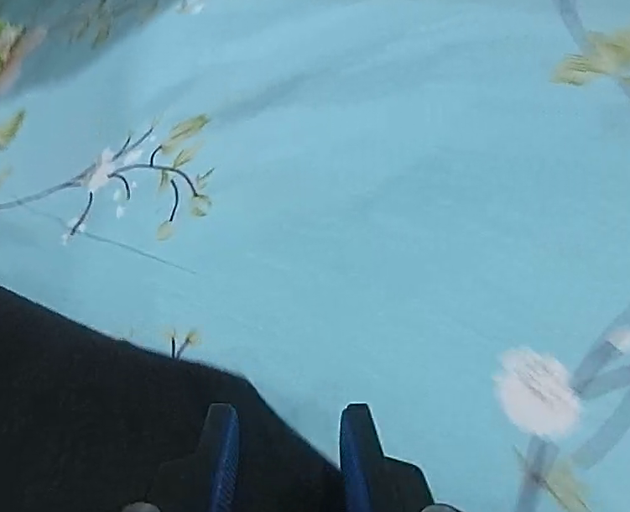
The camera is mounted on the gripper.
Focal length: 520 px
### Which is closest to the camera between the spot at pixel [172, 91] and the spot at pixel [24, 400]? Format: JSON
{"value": "spot at pixel [24, 400]"}

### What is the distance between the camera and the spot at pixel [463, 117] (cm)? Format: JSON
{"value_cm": 20.2}

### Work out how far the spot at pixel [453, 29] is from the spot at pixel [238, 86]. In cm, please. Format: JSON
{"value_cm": 10.7}

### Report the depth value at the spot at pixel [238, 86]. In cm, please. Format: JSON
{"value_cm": 24.5}

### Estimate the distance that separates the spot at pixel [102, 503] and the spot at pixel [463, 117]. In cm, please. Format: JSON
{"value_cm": 19.9}

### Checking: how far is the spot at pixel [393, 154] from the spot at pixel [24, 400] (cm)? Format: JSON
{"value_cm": 17.8}

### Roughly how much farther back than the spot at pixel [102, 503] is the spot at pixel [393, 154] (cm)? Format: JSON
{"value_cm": 5.7}

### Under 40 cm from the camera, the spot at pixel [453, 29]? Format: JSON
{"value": true}

